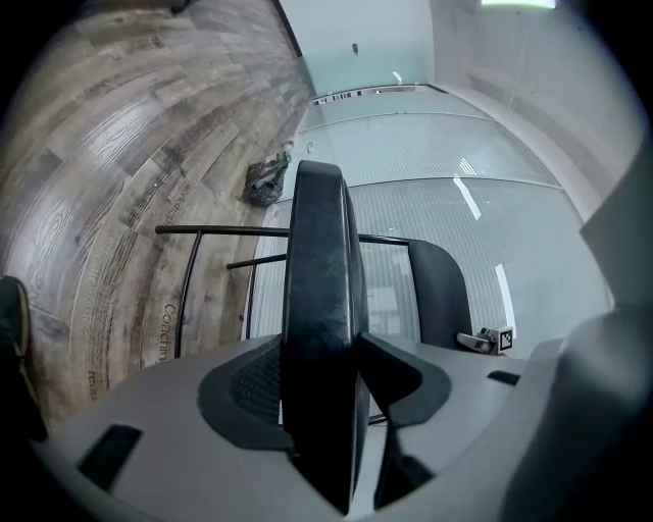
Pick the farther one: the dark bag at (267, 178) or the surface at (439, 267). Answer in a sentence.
The more distant is the dark bag at (267, 178).

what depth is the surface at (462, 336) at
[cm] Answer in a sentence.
It's roughly 30.9 centimeters from the lens.

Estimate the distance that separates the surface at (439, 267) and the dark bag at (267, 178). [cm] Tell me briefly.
Around 91.8 centimeters, point to point.

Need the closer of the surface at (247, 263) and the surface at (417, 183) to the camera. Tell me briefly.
The surface at (247, 263), it seems.

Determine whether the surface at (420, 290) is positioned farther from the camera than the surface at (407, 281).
No.

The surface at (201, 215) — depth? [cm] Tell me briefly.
Roughly 49.4 centimeters.

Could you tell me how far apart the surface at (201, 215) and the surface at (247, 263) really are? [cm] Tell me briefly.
Best guess: 27.4 centimeters.

